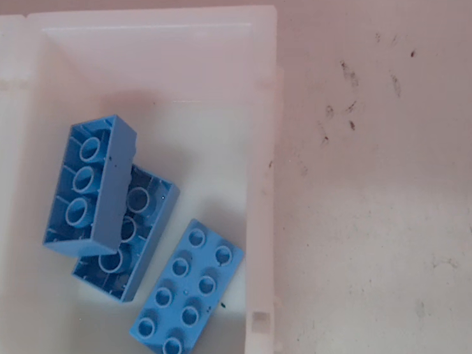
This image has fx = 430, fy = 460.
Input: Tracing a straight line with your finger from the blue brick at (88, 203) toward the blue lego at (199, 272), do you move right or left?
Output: right
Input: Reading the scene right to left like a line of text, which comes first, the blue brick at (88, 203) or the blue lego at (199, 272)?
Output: the blue lego
